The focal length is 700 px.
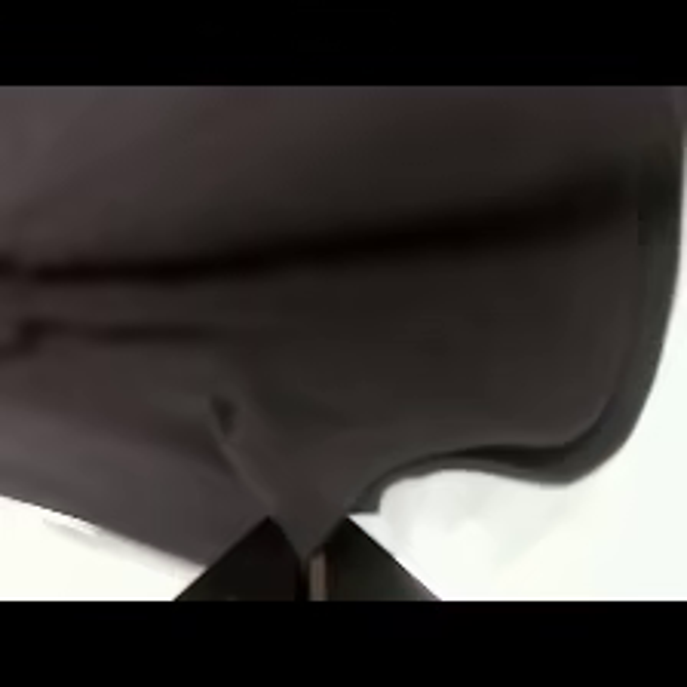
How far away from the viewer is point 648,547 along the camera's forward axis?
0.737ft

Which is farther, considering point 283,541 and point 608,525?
point 608,525

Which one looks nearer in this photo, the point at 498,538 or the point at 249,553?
the point at 249,553

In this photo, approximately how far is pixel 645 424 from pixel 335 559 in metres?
0.119

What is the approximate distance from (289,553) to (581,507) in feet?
0.410

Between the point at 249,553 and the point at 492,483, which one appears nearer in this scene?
the point at 249,553

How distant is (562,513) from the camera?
0.797ft

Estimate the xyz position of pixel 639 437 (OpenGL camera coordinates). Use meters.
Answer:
(0.105, -0.017, -0.217)

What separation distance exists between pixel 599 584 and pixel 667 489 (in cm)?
4.5

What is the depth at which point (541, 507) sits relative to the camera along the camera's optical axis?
24.8cm

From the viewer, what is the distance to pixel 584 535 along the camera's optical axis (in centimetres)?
23.9

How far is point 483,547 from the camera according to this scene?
270mm

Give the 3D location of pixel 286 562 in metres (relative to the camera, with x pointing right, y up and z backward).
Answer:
(-0.003, -0.040, -0.154)

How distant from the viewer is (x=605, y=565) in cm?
23.7

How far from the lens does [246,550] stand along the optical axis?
154 millimetres

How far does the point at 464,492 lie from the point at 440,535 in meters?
0.025

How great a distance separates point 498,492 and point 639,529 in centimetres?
4.9

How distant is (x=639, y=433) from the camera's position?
21.6 cm

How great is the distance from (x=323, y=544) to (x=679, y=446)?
118mm

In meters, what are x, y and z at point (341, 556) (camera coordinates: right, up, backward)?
(0.009, -0.038, -0.151)

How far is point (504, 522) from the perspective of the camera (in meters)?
0.260
